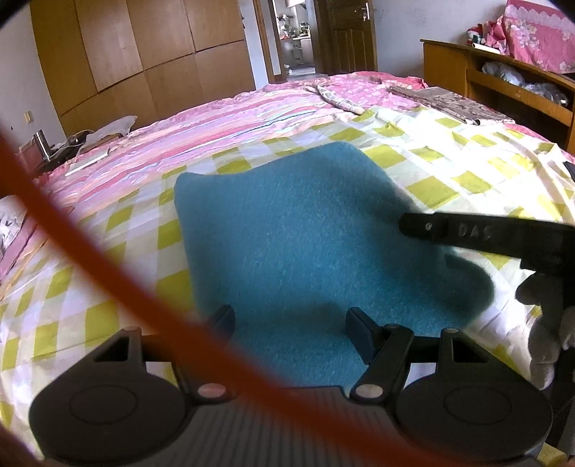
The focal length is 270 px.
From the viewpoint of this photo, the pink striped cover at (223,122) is 716 millimeters away.
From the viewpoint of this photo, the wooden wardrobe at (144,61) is 1452 millimeters away.
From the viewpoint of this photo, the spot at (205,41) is 1547 millimeters away.
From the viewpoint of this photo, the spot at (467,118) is 547 millimeters away.
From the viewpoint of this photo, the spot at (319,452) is 41 millimeters away.
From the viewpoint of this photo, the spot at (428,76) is 1214 millimeters away.
